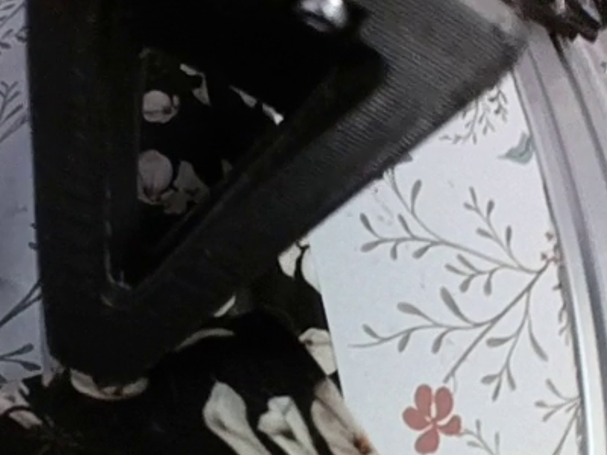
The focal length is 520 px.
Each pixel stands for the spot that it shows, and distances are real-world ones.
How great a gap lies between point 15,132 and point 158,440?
0.103m

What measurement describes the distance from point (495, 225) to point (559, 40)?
16.9 cm

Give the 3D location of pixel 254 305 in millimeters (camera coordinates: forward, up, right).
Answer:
(114, -17, -11)

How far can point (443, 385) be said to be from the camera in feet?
0.444

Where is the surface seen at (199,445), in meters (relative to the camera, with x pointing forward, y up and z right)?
(0.083, -0.038, -0.018)

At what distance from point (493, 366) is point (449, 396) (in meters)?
0.019

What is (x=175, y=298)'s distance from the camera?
73mm

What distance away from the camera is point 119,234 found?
75mm

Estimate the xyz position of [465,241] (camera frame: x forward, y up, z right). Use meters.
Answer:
(0.164, -0.004, 0.053)

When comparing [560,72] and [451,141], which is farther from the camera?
[560,72]

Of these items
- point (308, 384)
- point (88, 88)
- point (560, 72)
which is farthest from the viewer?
point (560, 72)

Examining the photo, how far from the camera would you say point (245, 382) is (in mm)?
97

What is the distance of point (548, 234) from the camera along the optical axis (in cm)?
18.0

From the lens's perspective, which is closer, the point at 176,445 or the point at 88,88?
the point at 88,88

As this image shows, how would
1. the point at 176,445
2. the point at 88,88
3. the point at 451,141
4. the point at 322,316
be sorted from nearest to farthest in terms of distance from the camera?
the point at 88,88, the point at 176,445, the point at 322,316, the point at 451,141

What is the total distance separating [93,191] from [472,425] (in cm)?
11.6

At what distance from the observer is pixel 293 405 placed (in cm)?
9.6

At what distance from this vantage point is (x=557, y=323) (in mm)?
159

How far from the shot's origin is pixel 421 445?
0.408ft

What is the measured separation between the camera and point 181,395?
0.301 feet

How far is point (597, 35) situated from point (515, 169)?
0.166 meters

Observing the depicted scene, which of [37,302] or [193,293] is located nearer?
[193,293]
